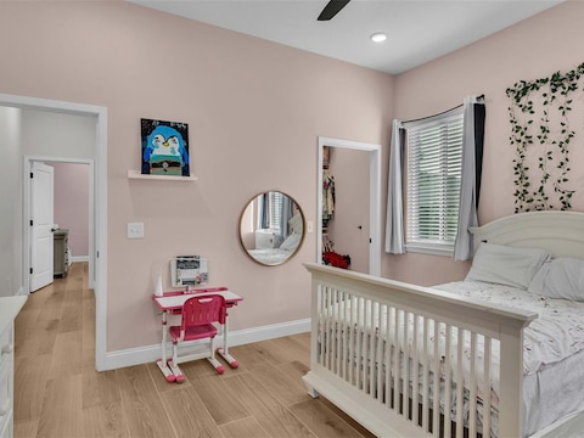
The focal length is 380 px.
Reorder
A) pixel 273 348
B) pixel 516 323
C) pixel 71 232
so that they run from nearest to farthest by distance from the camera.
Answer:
pixel 516 323, pixel 273 348, pixel 71 232

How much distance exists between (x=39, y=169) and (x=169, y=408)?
16.2ft

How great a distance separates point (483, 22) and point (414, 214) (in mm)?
2017

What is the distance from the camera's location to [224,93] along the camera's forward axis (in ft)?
11.3

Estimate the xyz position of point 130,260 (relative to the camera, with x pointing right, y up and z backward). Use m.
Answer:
(-1.31, -0.34, -3.05)

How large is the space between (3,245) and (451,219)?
5338mm

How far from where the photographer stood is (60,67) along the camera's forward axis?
9.11 ft

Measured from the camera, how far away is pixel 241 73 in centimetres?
352

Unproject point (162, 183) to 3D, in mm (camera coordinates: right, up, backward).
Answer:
(-1094, 303, -3165)

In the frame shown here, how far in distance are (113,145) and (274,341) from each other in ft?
7.42

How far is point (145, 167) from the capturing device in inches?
120

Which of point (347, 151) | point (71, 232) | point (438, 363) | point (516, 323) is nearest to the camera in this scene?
point (516, 323)

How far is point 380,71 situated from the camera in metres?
4.45

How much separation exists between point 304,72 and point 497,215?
2356mm

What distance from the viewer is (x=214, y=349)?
322 centimetres

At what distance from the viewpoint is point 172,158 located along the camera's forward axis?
3156 millimetres

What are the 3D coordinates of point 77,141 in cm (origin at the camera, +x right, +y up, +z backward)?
(-321, 115, -559)

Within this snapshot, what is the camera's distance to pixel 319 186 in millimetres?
4050

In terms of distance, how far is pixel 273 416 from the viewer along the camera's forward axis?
2311mm

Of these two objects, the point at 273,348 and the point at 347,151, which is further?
the point at 347,151

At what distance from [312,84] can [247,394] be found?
2.99 m

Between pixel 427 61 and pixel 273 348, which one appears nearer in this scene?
pixel 273 348

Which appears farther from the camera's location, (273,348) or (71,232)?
(71,232)
